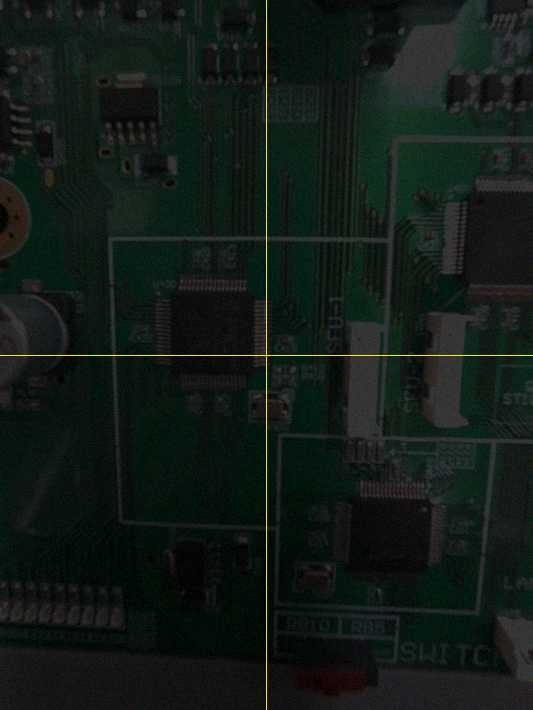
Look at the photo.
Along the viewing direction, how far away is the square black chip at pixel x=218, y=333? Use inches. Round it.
Approximately 2 inches.
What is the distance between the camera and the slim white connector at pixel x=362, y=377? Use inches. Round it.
Approximately 2 inches.
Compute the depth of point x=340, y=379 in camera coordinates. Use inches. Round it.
Approximately 2 inches.
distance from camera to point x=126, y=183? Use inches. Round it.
Approximately 2 inches.
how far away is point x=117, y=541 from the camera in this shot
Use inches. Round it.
Approximately 2 inches.
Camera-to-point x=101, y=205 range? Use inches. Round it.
Approximately 2 inches.
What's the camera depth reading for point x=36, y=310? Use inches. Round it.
Approximately 2 inches.
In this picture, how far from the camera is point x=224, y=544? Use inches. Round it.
Approximately 2 inches.
